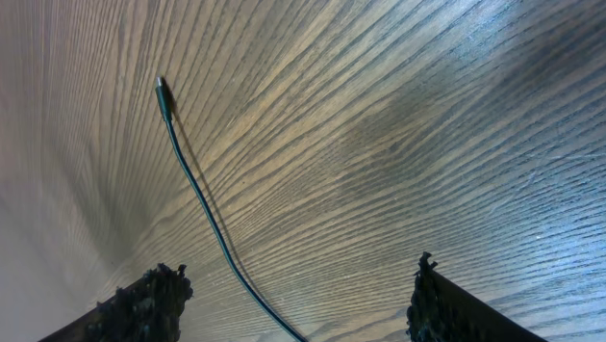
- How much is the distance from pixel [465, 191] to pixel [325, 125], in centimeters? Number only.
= 7.8
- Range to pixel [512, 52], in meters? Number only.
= 0.117
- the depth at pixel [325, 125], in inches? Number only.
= 6.9
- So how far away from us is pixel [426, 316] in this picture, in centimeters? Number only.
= 8.6
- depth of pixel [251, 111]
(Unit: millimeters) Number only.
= 200
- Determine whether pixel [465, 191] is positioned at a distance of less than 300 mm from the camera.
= yes
